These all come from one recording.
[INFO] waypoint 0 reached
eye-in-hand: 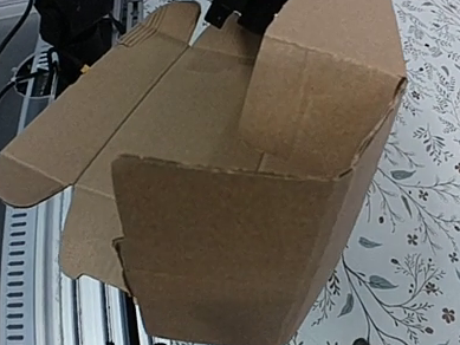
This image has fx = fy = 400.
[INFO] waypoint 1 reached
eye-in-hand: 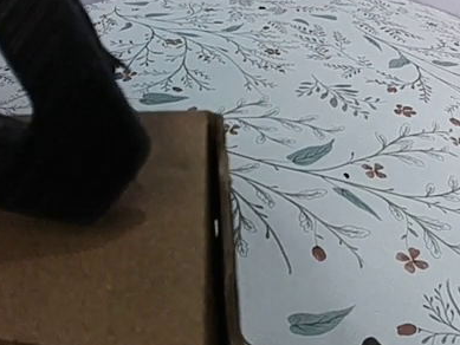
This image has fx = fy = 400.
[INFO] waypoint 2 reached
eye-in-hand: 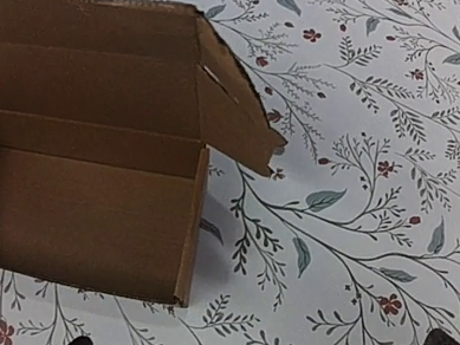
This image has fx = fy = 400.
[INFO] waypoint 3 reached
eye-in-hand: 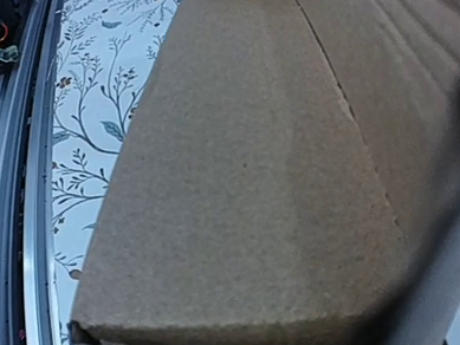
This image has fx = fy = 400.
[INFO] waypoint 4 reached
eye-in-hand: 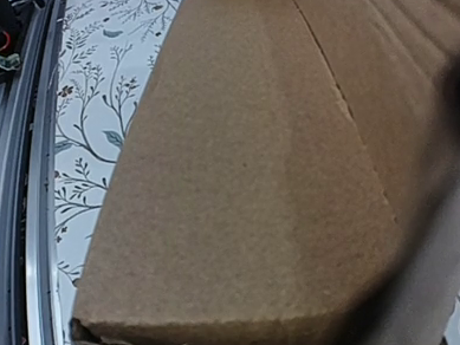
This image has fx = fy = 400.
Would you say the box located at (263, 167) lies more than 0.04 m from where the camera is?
yes
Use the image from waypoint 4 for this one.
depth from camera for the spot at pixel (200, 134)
about 0.080 m
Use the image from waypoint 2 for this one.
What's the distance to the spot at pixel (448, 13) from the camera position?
about 0.391 m
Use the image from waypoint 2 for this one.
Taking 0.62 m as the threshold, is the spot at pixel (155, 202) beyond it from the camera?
no
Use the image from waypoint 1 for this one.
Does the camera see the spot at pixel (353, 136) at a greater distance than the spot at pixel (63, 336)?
yes
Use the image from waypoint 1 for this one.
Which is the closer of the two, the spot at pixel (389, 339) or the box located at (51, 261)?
the box located at (51, 261)
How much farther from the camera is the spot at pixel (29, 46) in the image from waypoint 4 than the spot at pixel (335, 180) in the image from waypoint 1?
0.180 m
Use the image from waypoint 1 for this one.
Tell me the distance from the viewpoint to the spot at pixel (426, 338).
about 0.132 m
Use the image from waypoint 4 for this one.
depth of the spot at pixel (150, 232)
about 0.061 m
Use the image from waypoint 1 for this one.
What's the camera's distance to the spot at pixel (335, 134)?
about 0.237 m
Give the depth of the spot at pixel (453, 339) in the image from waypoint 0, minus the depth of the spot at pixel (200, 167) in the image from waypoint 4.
0.274 m
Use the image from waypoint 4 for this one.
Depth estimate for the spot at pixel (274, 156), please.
about 0.072 m
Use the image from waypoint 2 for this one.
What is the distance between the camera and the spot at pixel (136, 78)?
about 0.181 m
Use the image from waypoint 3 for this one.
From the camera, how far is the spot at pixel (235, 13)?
about 0.137 m
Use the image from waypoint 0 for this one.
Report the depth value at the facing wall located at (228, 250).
about 0.102 m
